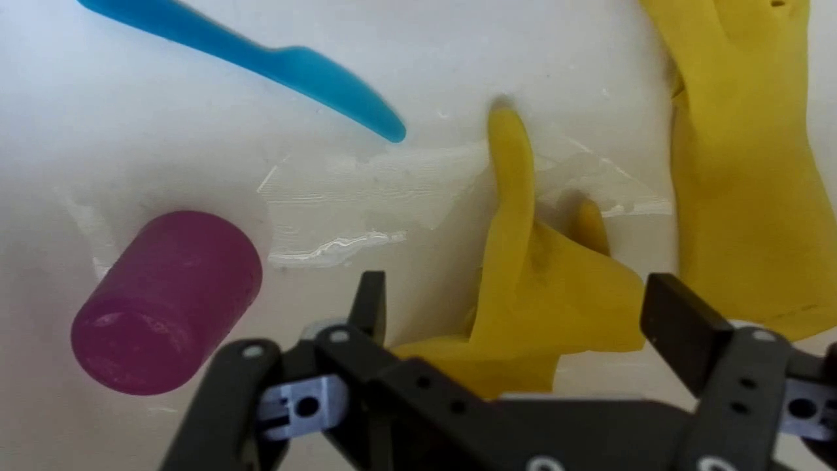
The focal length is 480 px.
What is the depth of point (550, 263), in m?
0.256
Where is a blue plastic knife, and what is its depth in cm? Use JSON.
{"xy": [274, 62], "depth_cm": 24.8}
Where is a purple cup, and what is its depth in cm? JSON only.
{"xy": [169, 295], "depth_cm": 22.0}
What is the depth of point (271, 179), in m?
0.275
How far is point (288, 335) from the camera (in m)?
0.314
